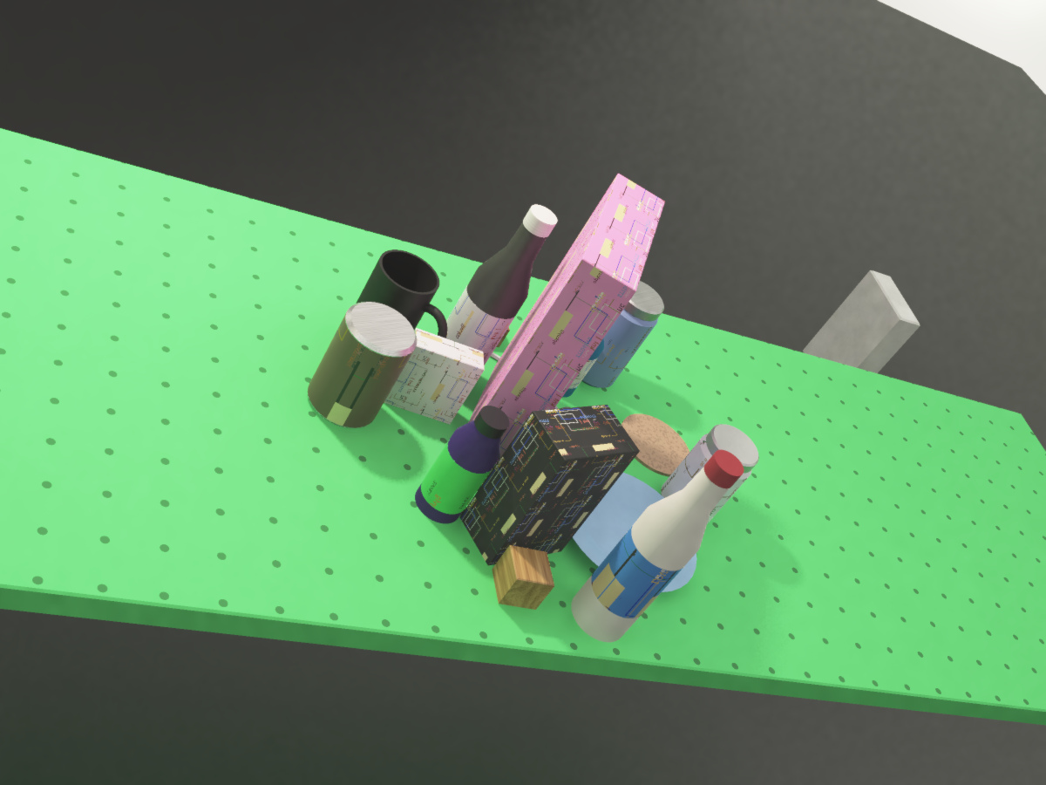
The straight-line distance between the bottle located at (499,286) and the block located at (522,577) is 0.30m.
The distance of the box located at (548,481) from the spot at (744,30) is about 4.12m.
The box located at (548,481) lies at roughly 1.09m from the camera.
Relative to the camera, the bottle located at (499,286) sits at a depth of 1.24m.
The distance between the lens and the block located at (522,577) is 1.12m.
